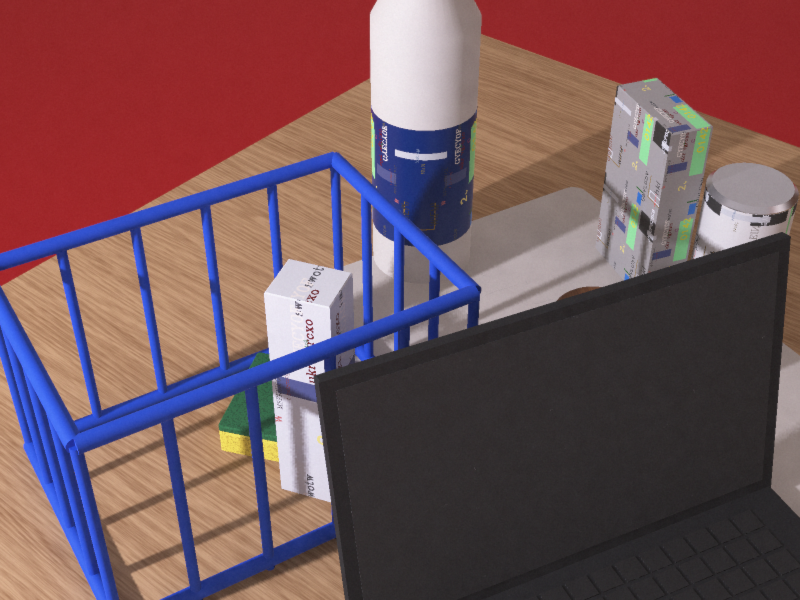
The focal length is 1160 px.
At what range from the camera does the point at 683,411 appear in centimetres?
75.8

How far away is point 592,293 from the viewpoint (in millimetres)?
690

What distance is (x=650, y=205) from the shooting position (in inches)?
37.62

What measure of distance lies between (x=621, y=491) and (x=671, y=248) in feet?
0.94

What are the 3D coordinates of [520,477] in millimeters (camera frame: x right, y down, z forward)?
(74, 110, 720)

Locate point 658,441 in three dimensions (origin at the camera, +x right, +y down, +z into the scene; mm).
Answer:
(168, 92, 759)

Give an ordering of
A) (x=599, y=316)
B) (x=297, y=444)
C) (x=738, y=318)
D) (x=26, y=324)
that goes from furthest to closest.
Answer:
(x=26, y=324)
(x=297, y=444)
(x=738, y=318)
(x=599, y=316)

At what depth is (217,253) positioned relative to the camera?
1.06 m

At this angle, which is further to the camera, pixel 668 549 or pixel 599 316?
pixel 668 549

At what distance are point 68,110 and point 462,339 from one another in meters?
2.55

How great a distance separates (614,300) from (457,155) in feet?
0.97

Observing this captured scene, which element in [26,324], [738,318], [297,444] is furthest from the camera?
[26,324]

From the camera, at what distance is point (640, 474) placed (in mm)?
765

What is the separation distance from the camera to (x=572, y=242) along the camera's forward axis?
1.07 metres

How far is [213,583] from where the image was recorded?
75.9 centimetres

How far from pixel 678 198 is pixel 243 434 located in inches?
15.64

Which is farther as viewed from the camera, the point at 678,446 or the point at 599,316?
the point at 678,446

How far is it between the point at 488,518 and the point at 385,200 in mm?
233

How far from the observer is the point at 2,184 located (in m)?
2.72

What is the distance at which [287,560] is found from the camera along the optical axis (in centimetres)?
78.9

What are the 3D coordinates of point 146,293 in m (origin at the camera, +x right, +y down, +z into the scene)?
(-0.182, -0.005, 0.838)

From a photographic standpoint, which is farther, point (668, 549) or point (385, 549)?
point (668, 549)

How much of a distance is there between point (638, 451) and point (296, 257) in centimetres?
41.4
